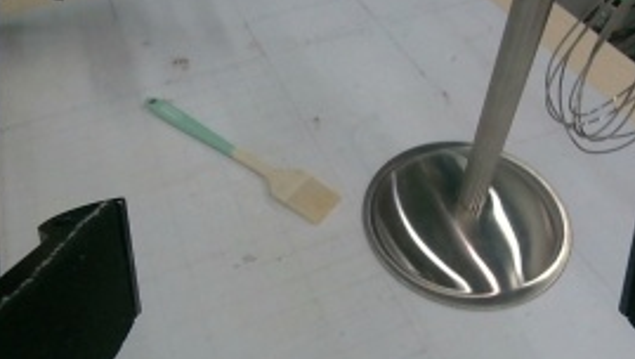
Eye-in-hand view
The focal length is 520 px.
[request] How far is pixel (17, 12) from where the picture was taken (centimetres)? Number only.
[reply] 56.8
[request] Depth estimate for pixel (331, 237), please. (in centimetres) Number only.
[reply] 36.4
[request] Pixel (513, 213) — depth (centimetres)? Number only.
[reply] 36.3
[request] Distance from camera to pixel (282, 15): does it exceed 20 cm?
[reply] yes
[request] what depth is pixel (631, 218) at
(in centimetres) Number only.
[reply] 36.6
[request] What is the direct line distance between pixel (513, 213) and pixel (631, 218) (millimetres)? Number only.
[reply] 88
